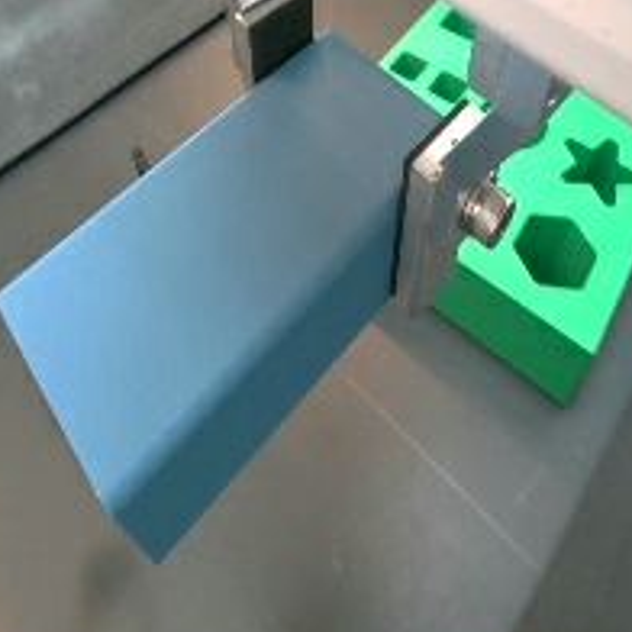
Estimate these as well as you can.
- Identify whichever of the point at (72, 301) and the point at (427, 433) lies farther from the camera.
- Out of the point at (72, 301) and the point at (427, 433), the one further from the camera is the point at (427, 433).
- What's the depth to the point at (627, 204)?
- Measured from the camera, the point at (627, 204) is 34.2 centimetres away.
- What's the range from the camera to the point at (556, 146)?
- The distance from the camera to the point at (556, 146) is 37.2 centimetres.
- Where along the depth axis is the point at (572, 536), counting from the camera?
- The point at (572, 536) is at a depth of 28.1 centimetres.
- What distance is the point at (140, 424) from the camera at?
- By my estimate, the point at (140, 424) is 9.6 centimetres from the camera.
